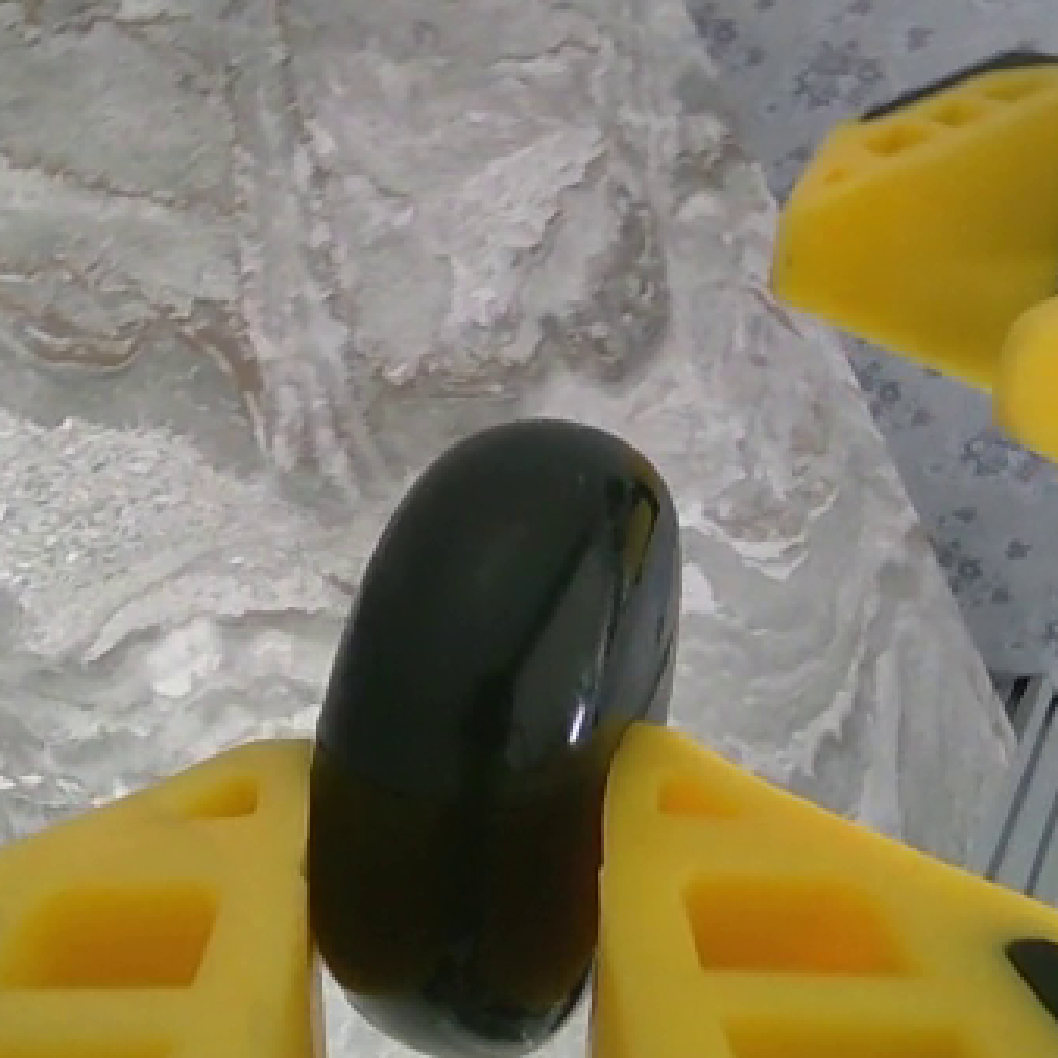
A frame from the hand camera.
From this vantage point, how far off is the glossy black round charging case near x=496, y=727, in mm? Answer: Roughly 77 mm.
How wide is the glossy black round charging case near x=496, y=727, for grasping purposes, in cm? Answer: Roughly 2.0 cm.
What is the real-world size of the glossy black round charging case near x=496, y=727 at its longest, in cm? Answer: Roughly 4.5 cm.
